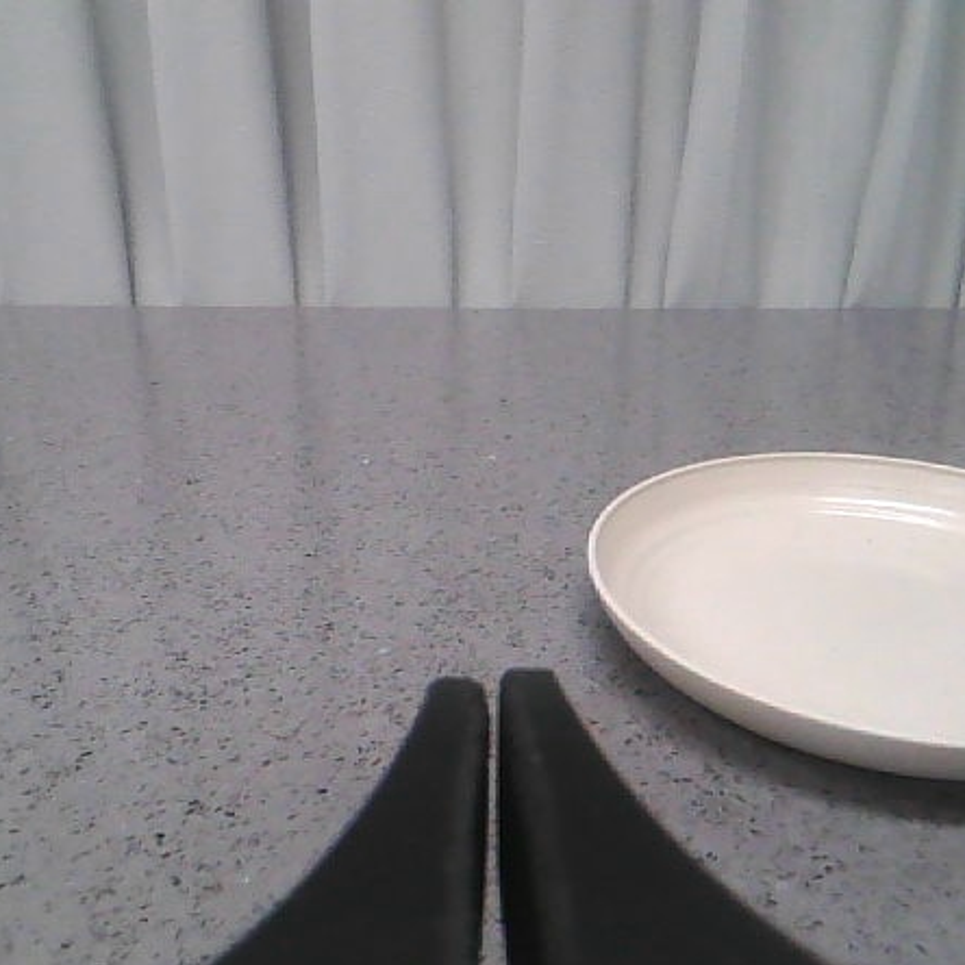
<question>side-to-side offset of the cream plate at <903, 596> from fingertips
Options: left: 0.15 meters | right: 0.15 meters</question>
<answer>right: 0.15 meters</answer>
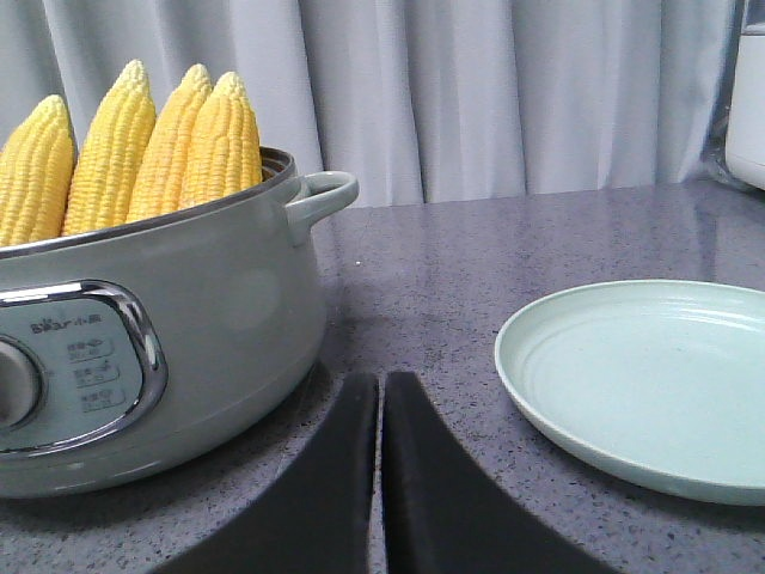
<question>side-to-side offset of the pot at <228, 324> from fingertips
Options: left: 0.07 meters | right: 0.07 meters</question>
<answer>left: 0.07 meters</answer>
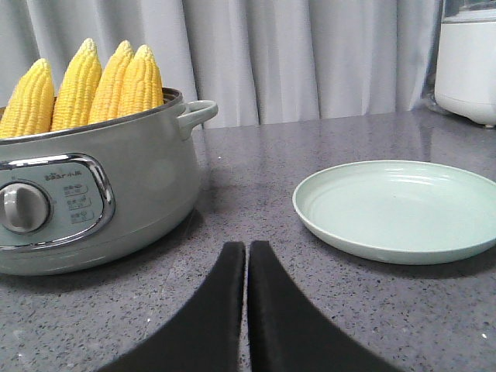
<question>side-to-side offset of the pot at <148, 177> from fingertips
Options: right: 0.08 meters | left: 0.08 meters</question>
<answer>left: 0.08 meters</answer>
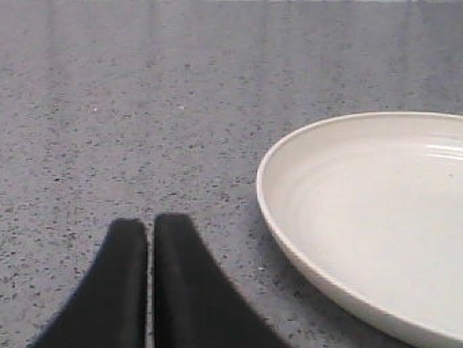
<question>side-to-side offset of the white plate at <447, 230> from fingertips
Options: left: 0.15 meters | right: 0.15 meters</question>
<answer>right: 0.15 meters</answer>
